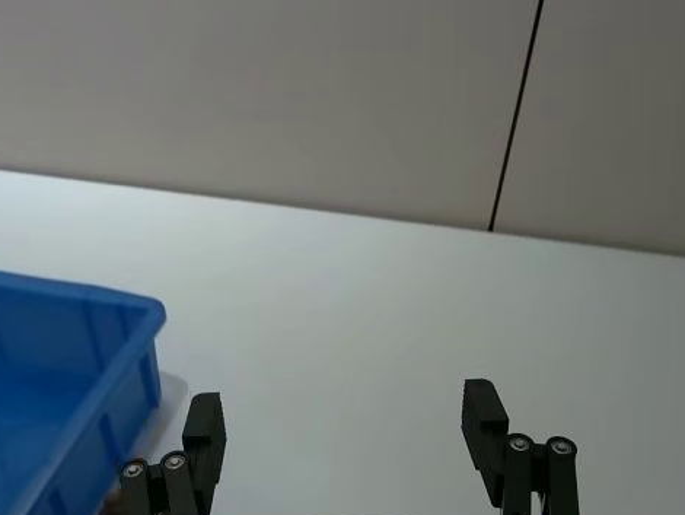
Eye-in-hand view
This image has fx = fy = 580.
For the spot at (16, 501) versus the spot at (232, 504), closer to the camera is the spot at (16, 501).
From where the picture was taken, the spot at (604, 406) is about 39.0 centimetres away.
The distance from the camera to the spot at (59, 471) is 24.8 centimetres.
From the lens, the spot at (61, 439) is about 25.9 centimetres away.
